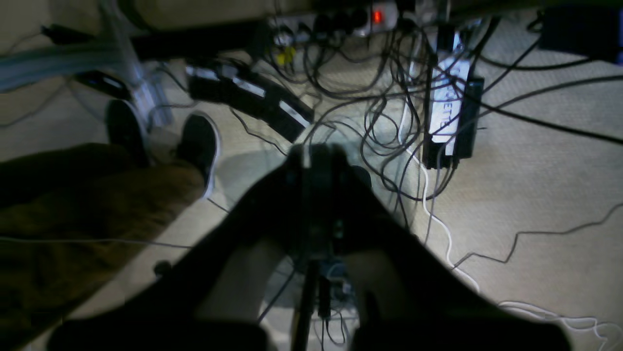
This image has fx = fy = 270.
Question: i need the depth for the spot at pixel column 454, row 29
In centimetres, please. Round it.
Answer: 60 centimeters

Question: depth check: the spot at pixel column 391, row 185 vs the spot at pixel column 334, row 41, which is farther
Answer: the spot at pixel column 391, row 185

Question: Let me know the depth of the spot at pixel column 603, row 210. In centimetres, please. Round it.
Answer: 77 centimeters

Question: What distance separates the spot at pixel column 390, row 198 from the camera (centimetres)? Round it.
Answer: 88 centimeters

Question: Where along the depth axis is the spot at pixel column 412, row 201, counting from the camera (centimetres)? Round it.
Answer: 88 centimeters

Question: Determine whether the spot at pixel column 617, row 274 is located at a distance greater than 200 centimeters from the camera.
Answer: no

